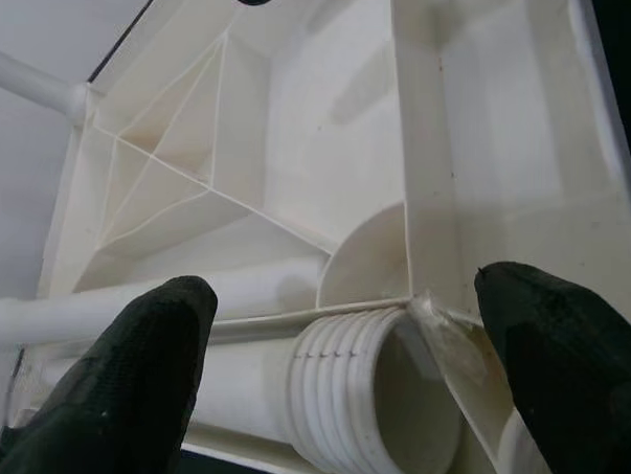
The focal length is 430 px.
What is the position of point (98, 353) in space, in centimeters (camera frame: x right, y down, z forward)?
(-3.3, 1.8, 6.6)

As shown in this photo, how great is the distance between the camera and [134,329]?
70 mm

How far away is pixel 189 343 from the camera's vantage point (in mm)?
80

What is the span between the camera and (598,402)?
61 millimetres

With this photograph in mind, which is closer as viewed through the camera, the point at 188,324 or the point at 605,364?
the point at 605,364

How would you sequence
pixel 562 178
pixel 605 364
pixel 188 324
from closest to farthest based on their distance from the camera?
pixel 605 364 → pixel 188 324 → pixel 562 178

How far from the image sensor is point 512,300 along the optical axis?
0.271ft

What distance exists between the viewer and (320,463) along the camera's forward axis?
0.11m

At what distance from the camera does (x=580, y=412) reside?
0.213 feet

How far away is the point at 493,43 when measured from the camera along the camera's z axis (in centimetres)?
17.2

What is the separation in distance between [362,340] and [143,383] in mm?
60

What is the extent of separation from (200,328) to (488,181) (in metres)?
0.12

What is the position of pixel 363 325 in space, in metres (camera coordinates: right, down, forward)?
(0.013, 0.024, 0.114)

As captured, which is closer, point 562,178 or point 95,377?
point 95,377

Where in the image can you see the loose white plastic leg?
(356, 399)

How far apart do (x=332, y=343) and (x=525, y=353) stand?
5.2 centimetres

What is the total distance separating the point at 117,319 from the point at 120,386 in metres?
0.02

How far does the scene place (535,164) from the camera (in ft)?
0.47
